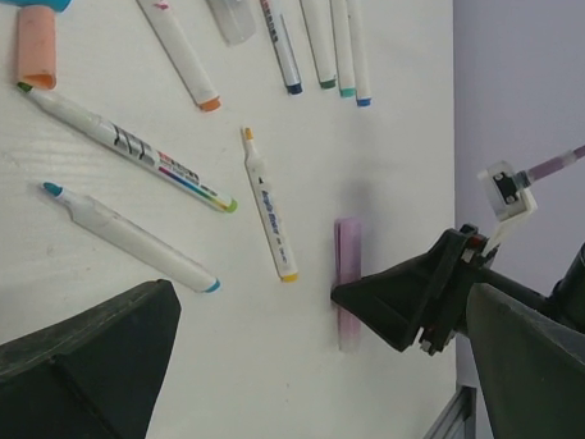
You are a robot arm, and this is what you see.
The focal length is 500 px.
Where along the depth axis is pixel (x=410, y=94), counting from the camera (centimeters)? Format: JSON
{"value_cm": 59}
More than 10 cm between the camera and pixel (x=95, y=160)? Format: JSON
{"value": true}
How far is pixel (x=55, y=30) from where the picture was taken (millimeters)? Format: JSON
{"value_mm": 206}
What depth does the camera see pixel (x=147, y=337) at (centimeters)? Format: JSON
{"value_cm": 13}
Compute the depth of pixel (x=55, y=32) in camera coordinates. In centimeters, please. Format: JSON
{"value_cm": 21}
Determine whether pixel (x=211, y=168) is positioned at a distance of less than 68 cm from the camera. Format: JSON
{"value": true}
